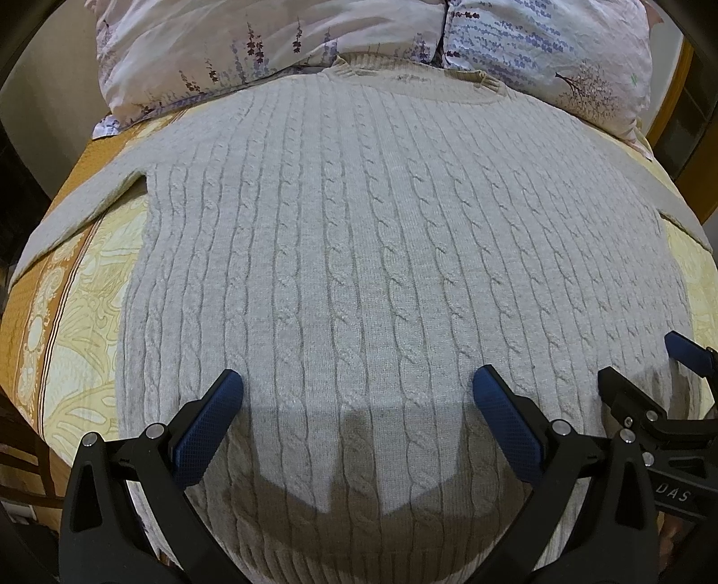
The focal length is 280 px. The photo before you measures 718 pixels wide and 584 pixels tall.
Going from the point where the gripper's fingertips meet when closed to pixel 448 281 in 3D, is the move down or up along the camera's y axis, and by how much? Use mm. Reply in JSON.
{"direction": "up", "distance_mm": 40}

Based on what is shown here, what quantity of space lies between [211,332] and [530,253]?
169 millimetres

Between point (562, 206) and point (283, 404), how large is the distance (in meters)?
0.21

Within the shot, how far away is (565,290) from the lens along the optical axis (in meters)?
0.12

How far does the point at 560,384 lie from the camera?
0.10 m

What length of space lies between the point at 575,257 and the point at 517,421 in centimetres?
12.1

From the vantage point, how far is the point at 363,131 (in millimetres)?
183

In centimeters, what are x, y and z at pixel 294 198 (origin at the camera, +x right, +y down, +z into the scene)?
(-3.6, -5.3, 14.9)

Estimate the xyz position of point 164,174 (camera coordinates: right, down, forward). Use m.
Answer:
(-0.138, -0.084, 0.150)

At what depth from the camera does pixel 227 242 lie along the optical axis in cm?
13.5

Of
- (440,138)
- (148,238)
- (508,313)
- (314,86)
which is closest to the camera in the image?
(508,313)

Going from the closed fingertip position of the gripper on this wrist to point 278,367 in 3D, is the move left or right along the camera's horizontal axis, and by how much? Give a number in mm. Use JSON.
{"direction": "left", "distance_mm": 32}

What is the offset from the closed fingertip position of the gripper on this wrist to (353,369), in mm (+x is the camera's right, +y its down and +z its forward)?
(-1, -4, -24)

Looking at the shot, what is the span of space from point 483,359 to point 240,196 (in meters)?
0.16

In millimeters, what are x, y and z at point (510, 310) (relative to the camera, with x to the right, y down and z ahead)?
(72, 9, 116)

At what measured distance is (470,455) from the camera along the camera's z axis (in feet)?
0.29

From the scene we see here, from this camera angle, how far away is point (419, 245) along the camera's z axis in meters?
0.13

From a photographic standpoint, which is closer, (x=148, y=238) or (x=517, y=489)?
(x=517, y=489)

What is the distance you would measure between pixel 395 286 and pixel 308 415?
0.217 ft

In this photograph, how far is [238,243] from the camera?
0.442 feet

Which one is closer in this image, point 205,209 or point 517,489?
point 517,489

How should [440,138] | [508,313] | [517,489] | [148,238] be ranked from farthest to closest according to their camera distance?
[440,138]
[148,238]
[508,313]
[517,489]

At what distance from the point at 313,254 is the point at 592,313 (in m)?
0.16

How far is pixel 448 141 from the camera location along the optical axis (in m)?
0.18

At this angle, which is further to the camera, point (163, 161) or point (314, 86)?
point (314, 86)

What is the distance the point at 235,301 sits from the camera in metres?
0.12

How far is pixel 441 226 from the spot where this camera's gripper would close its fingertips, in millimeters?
83
